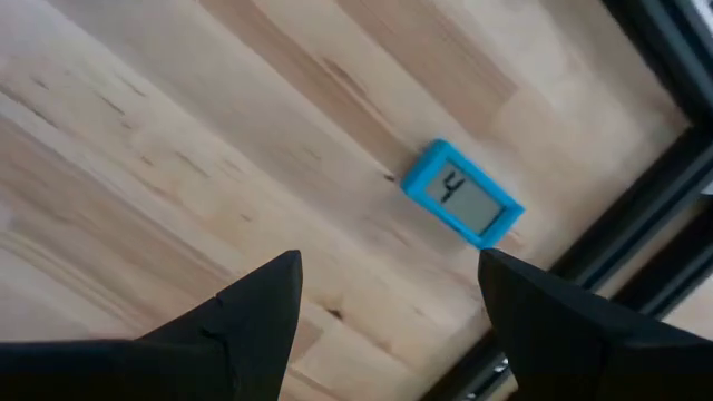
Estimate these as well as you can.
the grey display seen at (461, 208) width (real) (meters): 0.02
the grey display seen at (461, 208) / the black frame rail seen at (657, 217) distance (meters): 0.12
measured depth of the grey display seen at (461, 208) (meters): 0.20
